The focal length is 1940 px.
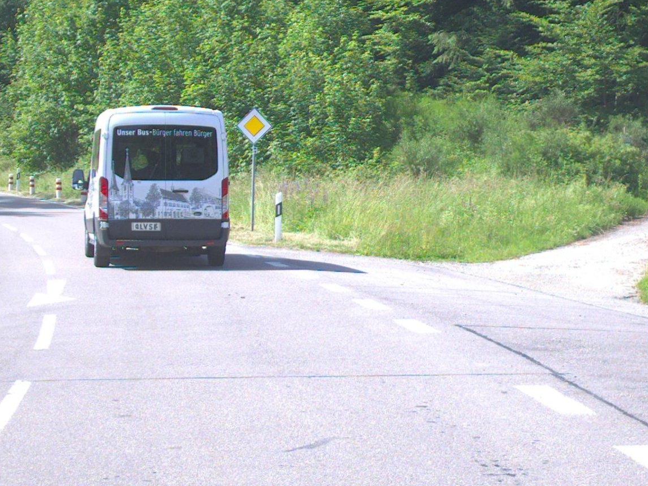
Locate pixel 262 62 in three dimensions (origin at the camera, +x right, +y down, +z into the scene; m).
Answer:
(-1.94, -5.63, 60.76)

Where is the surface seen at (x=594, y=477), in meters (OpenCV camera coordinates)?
(1.36, 1.17, 9.76)

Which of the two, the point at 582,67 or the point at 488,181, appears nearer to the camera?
the point at 488,181

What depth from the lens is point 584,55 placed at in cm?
6229

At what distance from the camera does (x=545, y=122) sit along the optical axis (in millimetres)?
52504

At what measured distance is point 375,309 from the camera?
20.9 meters

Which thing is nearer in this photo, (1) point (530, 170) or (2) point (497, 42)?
(1) point (530, 170)

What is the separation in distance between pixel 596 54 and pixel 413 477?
52.0 meters

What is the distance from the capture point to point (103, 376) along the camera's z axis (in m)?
14.4

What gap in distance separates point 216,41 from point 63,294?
45.2 meters

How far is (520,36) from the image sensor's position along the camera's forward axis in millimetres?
65098

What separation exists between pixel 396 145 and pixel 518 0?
12927mm

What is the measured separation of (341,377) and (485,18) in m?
53.6

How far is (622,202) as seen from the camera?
47.6m

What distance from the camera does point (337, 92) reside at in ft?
181

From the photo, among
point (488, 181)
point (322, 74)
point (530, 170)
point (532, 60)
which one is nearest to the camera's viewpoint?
point (488, 181)

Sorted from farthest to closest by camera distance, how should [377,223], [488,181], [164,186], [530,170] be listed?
[530,170] → [488,181] → [377,223] → [164,186]

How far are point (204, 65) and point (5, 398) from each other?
57.3 m

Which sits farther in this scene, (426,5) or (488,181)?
(426,5)

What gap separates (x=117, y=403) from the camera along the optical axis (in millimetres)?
12764

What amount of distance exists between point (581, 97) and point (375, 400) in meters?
45.6

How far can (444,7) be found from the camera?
69.1 metres

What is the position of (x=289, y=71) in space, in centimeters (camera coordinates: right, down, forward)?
(-113, -558, 6361)
